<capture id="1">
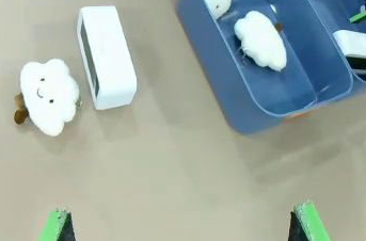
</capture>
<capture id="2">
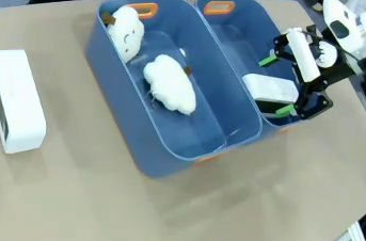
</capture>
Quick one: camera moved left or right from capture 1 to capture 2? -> right
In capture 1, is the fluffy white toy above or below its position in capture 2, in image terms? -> above
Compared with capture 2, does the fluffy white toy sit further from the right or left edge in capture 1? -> left
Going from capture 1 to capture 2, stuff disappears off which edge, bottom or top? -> bottom
